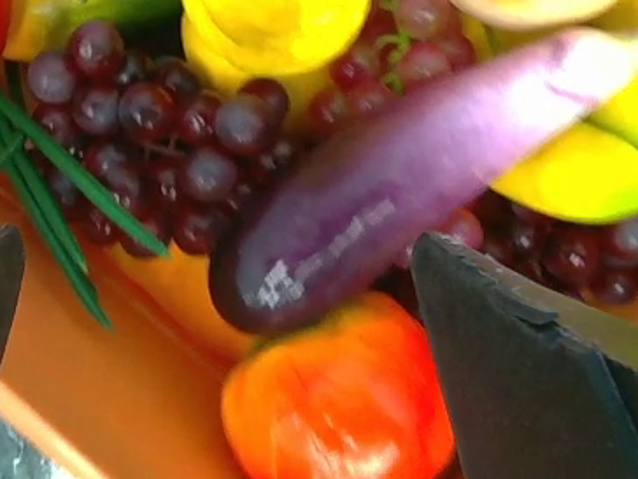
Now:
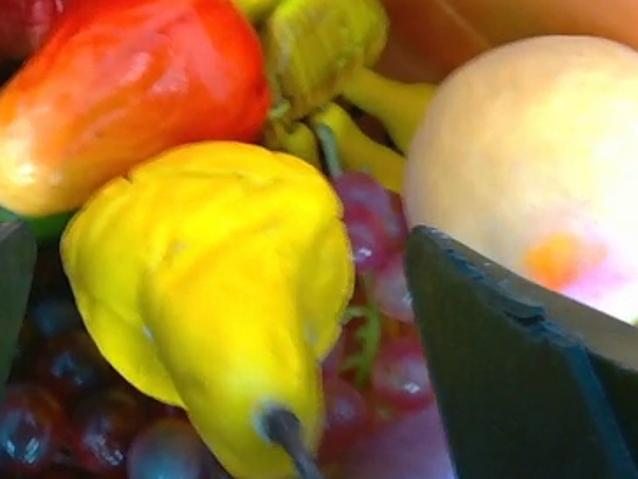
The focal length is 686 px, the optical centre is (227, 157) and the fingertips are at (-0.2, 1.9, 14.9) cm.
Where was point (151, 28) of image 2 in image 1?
out of view
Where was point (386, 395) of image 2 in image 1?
[408, 83]
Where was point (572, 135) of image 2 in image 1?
out of view
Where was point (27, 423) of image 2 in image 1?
[148, 105]
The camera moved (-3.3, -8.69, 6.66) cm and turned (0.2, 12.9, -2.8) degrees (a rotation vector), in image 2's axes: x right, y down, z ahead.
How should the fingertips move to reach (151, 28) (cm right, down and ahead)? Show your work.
Same point in image 1: out of view, so can't triangulate
Depth ≈ 16.7 cm
Right of the camera = (x - centre x) * depth / focal length = (151 - 227) * 16.7 / 686 = -1.9 cm
Down from the camera = (y - centre y) * depth / focal length = (28 - 157) * 16.7 / 686 = -3.1 cm
From the fingertips = (right, down, depth) - fingertips = (-1.9, -3.1, 16.7) - (-0.2, 1.9, 14.9) = (-1.7, -5.0, 1.8) cm
Between the fingers? no
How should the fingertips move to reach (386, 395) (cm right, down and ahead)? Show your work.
Same point in image 1: (408, 83)
Lens distortion: small
Corrected for the turn = (408, 83) rotated by (-0.2, -12.9, 2.8) degrees = (253, 93)
Parallax in y = 93 - 395 = -302 px
Pixels from centre = 93 - 157 = -64 px
Depth = (focal length * move down - pixels from centre * move ahead) / parallax = (686 * (-8.69) - (-64) * 6.66) / (-302) = (-5961.34 - (-426.24)) / (-302) = -5535.1 / (-302) = 18.3 cm
Right of the camera = (x - centre x) * depth / focal length = (386 - 227) * 18.3 / 686 = 4.2 cm
Down from the camera = (y - centre y) * depth / focal length = (395 - 157) * 18.3 / 686 = 6.3 cm
From the fingertips = (right, down, depth) - fingertips = (4.2, 6.3, 18.3) - (-0.2, 1.9, 14.9) = (4.4, 4.4, 3.4) cm
Between the fingers? no
